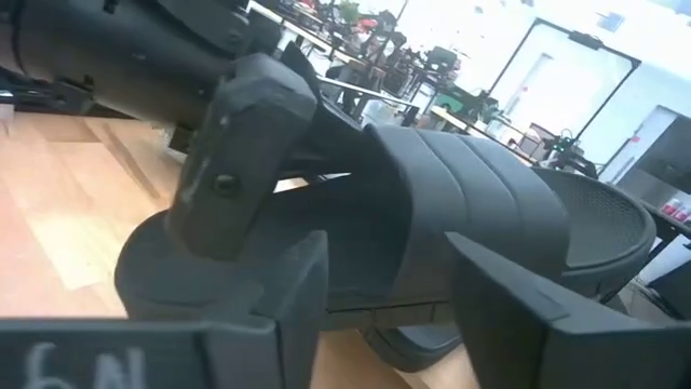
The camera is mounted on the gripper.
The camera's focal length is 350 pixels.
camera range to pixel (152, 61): 12.9 cm
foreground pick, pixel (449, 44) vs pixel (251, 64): Pixel (251, 64)
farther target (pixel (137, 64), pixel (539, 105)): Pixel (539, 105)
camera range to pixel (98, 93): 13.5 cm
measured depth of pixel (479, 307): 7.9 cm
